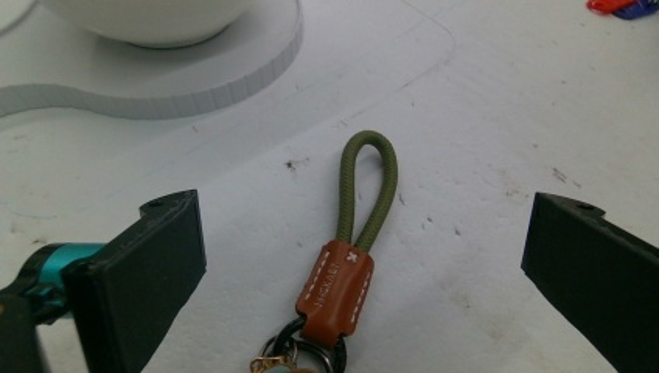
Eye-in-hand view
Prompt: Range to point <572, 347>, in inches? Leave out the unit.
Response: 5.4

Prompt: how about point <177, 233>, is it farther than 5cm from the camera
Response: yes

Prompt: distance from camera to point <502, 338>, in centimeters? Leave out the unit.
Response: 13.8

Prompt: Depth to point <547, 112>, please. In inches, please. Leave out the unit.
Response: 8.3

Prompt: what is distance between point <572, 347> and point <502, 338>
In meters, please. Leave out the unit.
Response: 0.029

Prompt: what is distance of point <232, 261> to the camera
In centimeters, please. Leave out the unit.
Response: 14.8

